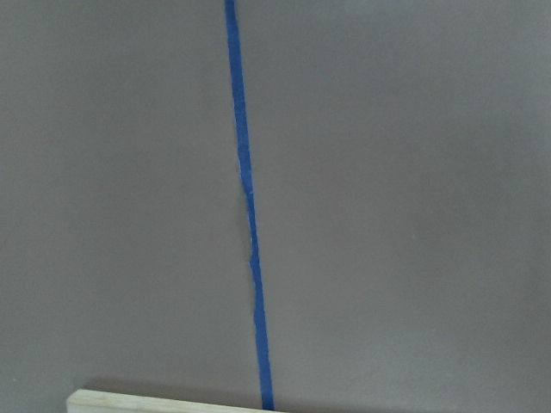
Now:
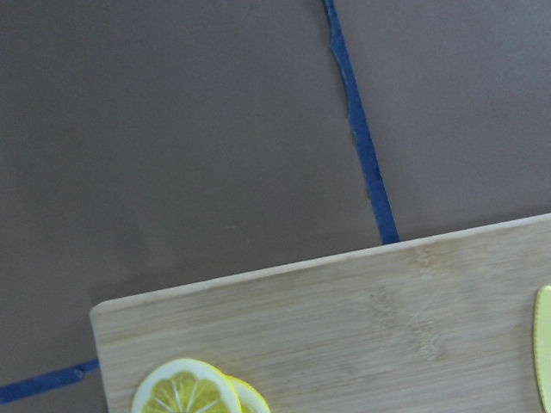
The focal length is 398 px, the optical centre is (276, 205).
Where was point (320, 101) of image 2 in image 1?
[238, 291]
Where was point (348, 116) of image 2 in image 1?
[255, 307]
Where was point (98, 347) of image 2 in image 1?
out of view
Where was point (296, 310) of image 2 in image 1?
out of view
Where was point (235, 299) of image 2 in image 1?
out of view
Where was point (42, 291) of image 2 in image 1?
[47, 367]
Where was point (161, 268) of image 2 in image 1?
[117, 374]
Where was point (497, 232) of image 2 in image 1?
out of view
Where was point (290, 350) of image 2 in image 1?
out of view
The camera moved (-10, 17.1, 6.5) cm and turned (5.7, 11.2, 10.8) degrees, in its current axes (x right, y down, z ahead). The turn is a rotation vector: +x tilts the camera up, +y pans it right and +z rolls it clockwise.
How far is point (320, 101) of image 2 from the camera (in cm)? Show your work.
In image 1: (238, 291)
Lens distortion: small
Without the rotation = (238, 291) rotated by (-5.7, -11.2, -10.8) degrees = (177, 351)
Parallax in y = 351 - 101 = 250 px
Pixels from centre = 351 - 205 = 146 px
Depth = (focal length * move down - pixels from centre * move ahead) / parallax = (398 * 17.1 - 146 * 6.5) / 250 = (6805.8 - 949) / 250 = 5856.8 / 250 = 23.4 cm
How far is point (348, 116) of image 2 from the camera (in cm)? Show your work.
In image 1: (255, 307)
Lens distortion: small
Without the rotation = (255, 307) rotated by (-5.7, -11.2, -10.8) degrees = (198, 363)
Parallax in y = 363 - 116 = 247 px
Pixels from centre = 363 - 205 = 158 px
Depth = (focal length * move down - pixels from centre * move ahead) / parallax = (398 * 17.1 - 158 * 6.5) / 247 = (6805.8 - 1027) / 247 = 5778.8 / 247 = 23.4 cm
